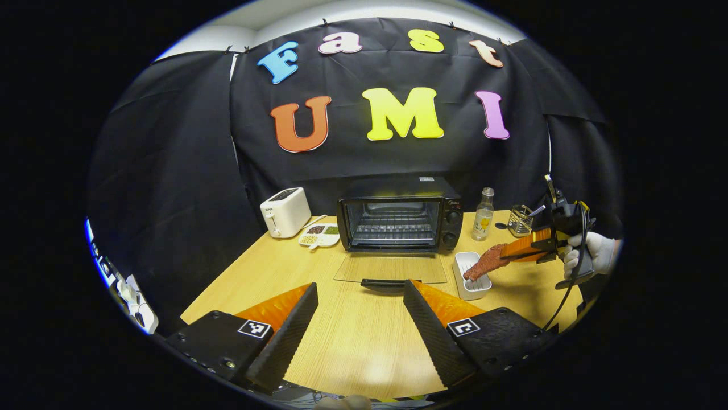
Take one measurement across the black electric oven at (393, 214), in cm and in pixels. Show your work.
Physical span ≈ 33.2 cm
Endpoints: (336, 214), (462, 214)
Span in pixels = 462 − 336 = 126 px
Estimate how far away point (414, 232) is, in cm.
53.3
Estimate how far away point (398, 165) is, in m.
0.76
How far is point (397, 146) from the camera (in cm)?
73.2
